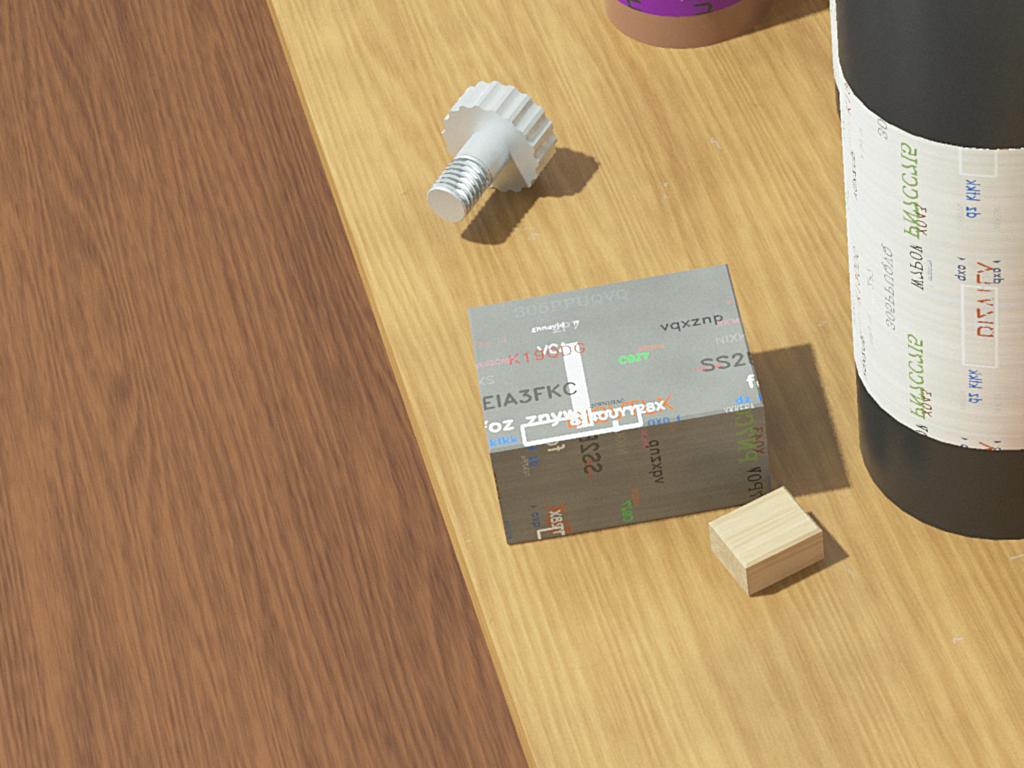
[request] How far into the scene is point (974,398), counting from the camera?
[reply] Depth: 792 mm.
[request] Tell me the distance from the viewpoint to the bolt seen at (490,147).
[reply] Close to 952 mm.
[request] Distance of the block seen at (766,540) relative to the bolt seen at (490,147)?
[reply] Best guess: 198 mm.
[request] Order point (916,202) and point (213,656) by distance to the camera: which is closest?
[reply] Point (916,202), by the look of it.
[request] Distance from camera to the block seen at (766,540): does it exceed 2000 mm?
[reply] no
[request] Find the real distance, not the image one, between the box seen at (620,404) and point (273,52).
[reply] approx 1588 mm
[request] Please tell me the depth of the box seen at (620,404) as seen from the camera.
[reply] Estimated at 833 mm.
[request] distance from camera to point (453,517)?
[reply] 870 mm, roughly.
